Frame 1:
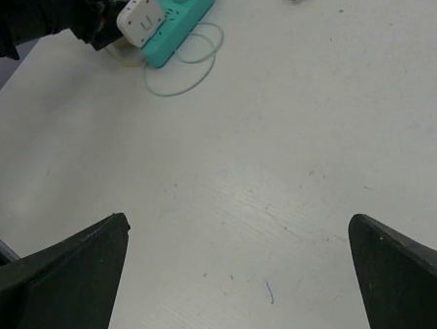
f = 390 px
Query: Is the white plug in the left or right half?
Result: Left.
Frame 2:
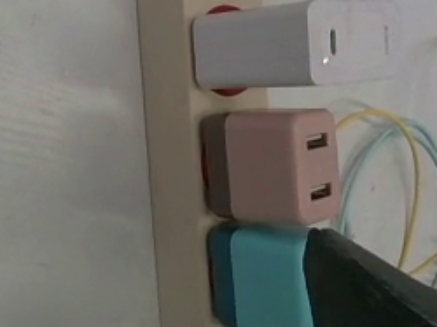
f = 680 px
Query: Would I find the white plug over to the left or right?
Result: Right.
